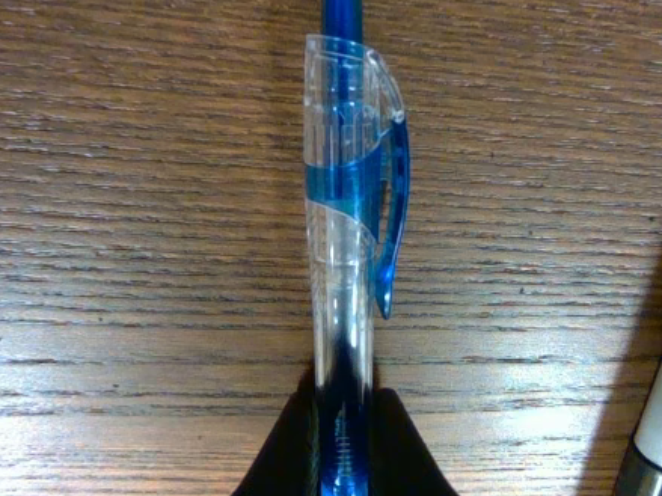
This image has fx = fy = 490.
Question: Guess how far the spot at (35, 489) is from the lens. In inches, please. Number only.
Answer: 3.9

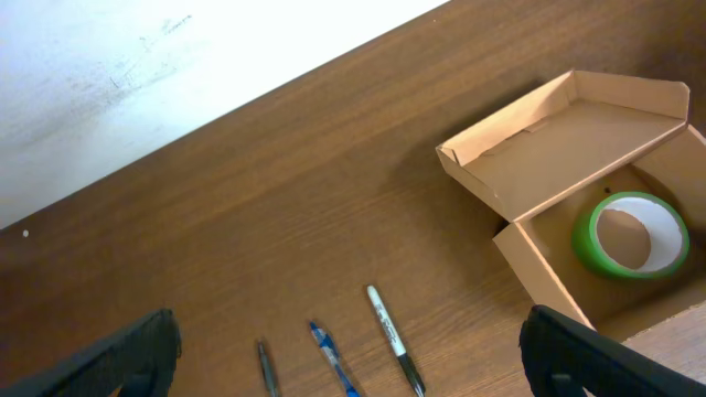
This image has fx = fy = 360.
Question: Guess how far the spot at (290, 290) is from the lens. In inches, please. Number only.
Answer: 18.3

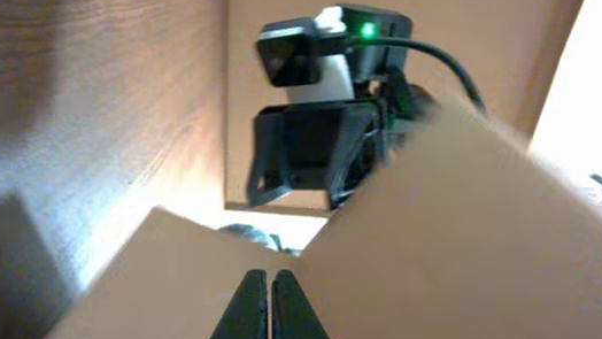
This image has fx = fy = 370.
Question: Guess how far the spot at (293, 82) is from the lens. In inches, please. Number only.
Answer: 10.9

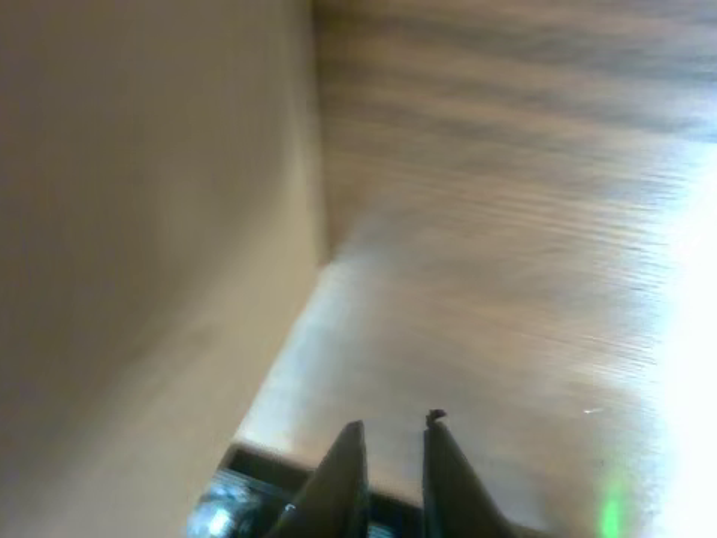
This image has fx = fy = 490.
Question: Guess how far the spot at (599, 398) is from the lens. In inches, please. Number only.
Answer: 6.5

